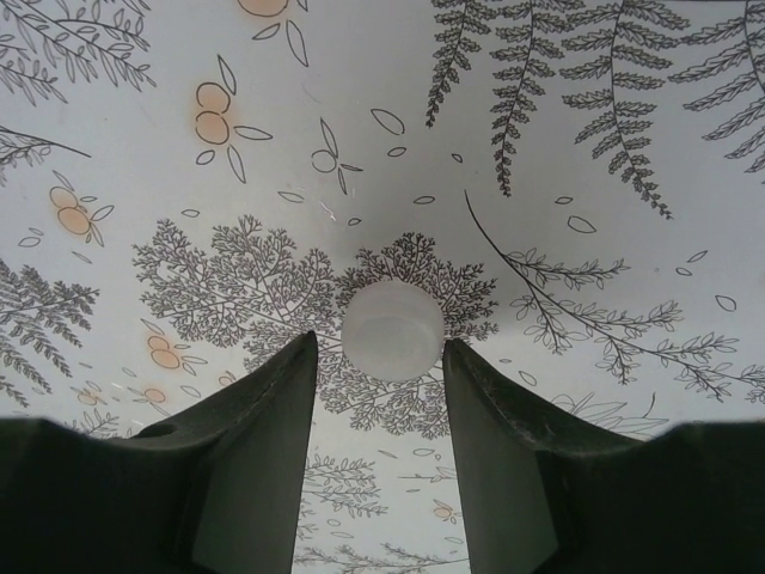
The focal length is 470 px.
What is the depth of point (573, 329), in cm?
14.9
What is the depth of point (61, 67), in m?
0.123
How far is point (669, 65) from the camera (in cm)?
10.6
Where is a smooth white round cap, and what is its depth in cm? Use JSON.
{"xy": [395, 322], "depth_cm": 13.7}
